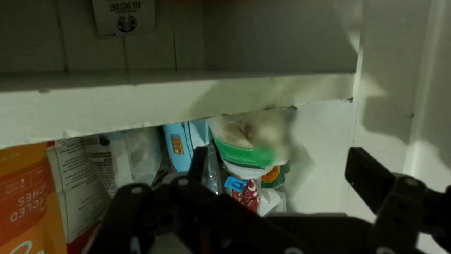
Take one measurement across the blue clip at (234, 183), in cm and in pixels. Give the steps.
Physical span ≈ 1.7 cm
Edge pixels: (225, 180), (244, 186)
Span in pixels = √((244 − 225)² + (186 − 180)²) = 20 px
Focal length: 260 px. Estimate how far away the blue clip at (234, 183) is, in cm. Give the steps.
Distance from the camera = focal length × physical span ÷ span in pixels = 260 × 1.7 ÷ 20 = 22.1 cm
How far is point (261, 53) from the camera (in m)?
0.339
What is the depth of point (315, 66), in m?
0.273
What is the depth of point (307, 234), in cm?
8.6
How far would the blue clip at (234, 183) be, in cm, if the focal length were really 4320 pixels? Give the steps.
Distance from the camera = focal length × physical span ÷ span in pixels = 4320 × 1.7 ÷ 20 = 367.2 cm
